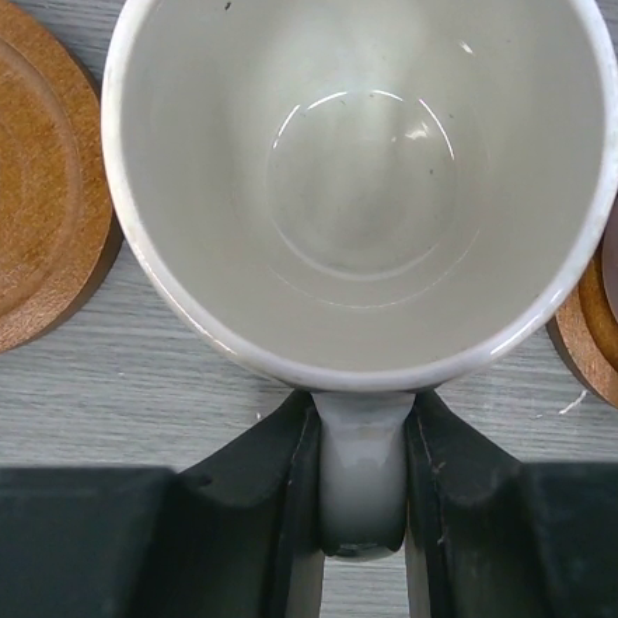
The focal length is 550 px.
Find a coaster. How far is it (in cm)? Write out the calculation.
Position in the image: (25, 236)
Endpoints: (25, 14), (25, 341)
Size in the image = 341 - 14 = 327 px
True size ≈ 9.1 cm
Distance = focal length × true size / size in the image = 550 × 9.1 / 327 = 15.3 cm
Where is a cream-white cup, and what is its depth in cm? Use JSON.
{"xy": [366, 164], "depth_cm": 16.0}
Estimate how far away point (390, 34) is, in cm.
13.2
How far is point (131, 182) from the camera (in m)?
0.086
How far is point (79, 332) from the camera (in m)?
0.171
